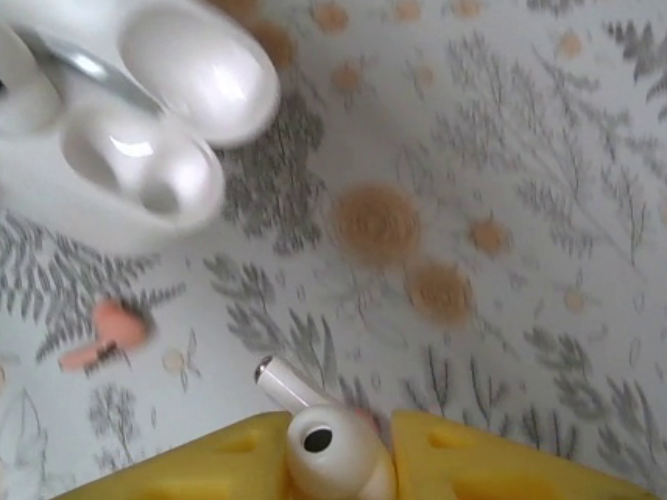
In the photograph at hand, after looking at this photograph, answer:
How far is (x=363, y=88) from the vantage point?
0.300 meters

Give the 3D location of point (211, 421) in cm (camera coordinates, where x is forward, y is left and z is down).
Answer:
(23.8, 4.7, 6.5)

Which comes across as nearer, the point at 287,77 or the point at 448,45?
the point at 287,77

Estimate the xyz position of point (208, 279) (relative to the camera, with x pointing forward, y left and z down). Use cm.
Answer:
(25.5, 5.2, 1.2)

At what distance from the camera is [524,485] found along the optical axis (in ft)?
0.239

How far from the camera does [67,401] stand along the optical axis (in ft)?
0.759

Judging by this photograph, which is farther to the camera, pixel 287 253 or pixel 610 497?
pixel 287 253

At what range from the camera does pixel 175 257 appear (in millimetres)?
256

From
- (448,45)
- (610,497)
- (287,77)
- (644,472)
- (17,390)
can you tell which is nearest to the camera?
(610,497)

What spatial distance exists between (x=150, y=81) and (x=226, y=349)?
158 millimetres

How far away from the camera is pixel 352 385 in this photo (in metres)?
0.252

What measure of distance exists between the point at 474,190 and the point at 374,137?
5.4 centimetres

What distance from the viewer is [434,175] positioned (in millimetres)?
291

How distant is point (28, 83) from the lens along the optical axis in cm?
9.3

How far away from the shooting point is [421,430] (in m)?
0.084

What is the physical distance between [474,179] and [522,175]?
0.087ft

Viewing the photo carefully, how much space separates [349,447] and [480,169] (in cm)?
23.4

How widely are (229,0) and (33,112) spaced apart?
0.767 feet

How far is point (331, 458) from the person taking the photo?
0.270 ft

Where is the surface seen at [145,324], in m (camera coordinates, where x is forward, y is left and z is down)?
(0.245, 0.075, 0.030)

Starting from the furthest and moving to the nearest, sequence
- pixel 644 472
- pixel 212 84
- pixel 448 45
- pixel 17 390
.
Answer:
pixel 448 45, pixel 644 472, pixel 17 390, pixel 212 84

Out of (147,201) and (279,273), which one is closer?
(147,201)

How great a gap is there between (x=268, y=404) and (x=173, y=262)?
70mm
